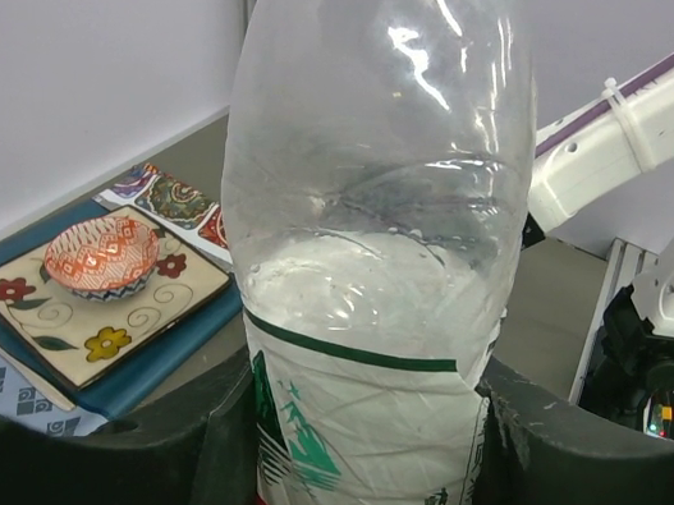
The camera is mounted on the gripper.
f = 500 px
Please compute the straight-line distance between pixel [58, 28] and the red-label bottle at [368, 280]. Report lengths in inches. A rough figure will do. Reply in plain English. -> 29 in
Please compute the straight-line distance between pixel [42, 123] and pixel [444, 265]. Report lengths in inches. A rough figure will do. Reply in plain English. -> 29 in
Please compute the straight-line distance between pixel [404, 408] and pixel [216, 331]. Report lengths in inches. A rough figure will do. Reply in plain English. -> 21 in
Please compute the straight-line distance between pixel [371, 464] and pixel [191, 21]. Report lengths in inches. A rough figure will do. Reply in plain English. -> 35 in
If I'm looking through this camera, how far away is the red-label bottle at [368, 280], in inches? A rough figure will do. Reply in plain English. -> It's 3 in away.
